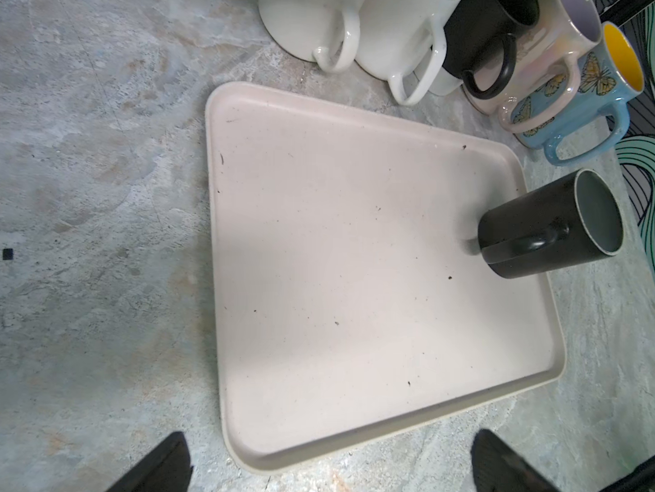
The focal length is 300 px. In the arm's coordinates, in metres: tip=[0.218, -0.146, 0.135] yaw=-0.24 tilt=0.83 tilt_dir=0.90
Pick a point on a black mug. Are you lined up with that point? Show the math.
Black mug: pixel (558, 226)
Going straight down, the gripper lands at: (249, 401)
Gap right in the image ≈ 0.242 m
Gap up in the image ≈ 0.127 m
Image right, in the arm's axes = (cos(yaw), sin(yaw)) = (cos(-0.24), sin(-0.24)) = (0.971, -0.238)
Image up, in the arm's axes = (-sin(yaw), cos(yaw)) = (0.238, 0.971)
Move = gap right × image right + gap up × image up = 0.242 × (0.971, -0.238) + 0.127 × (0.238, 0.971) = (0.265, 0.066) m
New position = tip + move = (0.218, -0.146) + (0.265, 0.066) = (0.483, -0.080) m
Distance to move = √(0.265² + 0.066²) = 0.273 m
Lined up (within 0.02 m)? 0.273 ≥ 0.02, so no
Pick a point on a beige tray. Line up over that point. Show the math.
Beige tray: pixel (375, 331)
Going straight down, the gripper lands at: (249, 401)
Gap right in the image ≈ 0.104 m
Gap up in the image ≈ 0.046 m
Image right, in the arm's axes = (cos(yaw), sin(yaw)) = (cos(-0.24), sin(-0.24)) = (0.971, -0.238)
Image up, in the arm's axes = (-sin(yaw), cos(yaw)) = (0.238, 0.971)
Move = gap right × image right + gap up × image up = 0.104 × (0.971, -0.238) + 0.046 × (0.238, 0.971) = (0.112, 0.020) m
New position = tip + move = (0.218, -0.146) + (0.112, 0.020) = (0.330, -0.126) m
Distance to move = √(0.112² + 0.020²) = 0.114 m
Lined up before the move (within 0.02 m)? 0.114 ≥ 0.02, so no
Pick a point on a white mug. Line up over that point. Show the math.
White mug: pixel (309, 21)
Going straight down, the gripper lands at: (249, 401)
Gap right in the image ≈ 0.024 m
Gap up in the image ≈ 0.276 m
Image right, in the arm's axes = (cos(yaw), sin(yaw)) = (cos(-0.24), sin(-0.24)) = (0.971, -0.238)
Image up, in the arm's axes = (-sin(yaw), cos(yaw)) = (0.238, 0.971)
Move = gap right × image right + gap up × image up = 0.024 × (0.971, -0.238) + 0.276 × (0.238, 0.971) = (0.089, 0.262) m
New position = tip + move = (0.218, -0.146) + (0.089, 0.262) = (0.307, 0.116) m
Distance to move = √(0.089² + 0.262²) = 0.277 m
Lined up before the move (within 0.02 m)? 0.277 ≥ 0.02, so no
